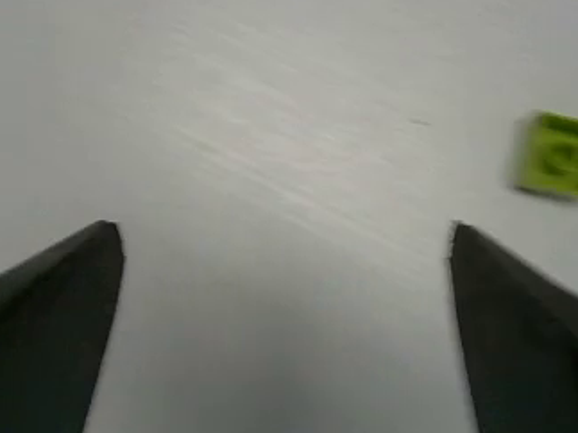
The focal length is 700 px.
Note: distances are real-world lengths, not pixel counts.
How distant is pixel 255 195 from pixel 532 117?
0.131 meters

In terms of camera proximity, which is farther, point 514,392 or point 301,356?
point 301,356

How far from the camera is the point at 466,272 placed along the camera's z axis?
138 millimetres

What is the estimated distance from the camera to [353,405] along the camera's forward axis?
12.27 inches

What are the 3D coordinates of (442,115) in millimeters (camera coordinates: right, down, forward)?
(70, -46, 314)

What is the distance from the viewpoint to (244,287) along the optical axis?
0.314 metres

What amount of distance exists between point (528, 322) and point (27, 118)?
0.273 m

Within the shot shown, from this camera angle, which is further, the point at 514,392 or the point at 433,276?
the point at 433,276

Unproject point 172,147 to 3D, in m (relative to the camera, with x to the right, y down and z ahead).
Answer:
(-0.052, -0.031, 0.316)

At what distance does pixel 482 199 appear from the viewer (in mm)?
313

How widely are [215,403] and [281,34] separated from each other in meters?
0.166

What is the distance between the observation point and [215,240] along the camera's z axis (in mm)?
314

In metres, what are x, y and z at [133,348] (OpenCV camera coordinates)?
(-0.068, 0.057, 0.314)

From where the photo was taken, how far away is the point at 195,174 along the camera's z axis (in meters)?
0.315

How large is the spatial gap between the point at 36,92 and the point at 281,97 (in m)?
0.111

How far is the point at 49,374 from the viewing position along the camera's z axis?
0.116 m

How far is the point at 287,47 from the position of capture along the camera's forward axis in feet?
1.037

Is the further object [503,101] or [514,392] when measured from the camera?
[503,101]

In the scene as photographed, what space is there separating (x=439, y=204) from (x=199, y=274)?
0.364ft

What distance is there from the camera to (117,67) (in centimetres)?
31.7

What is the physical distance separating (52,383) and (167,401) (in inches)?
7.99
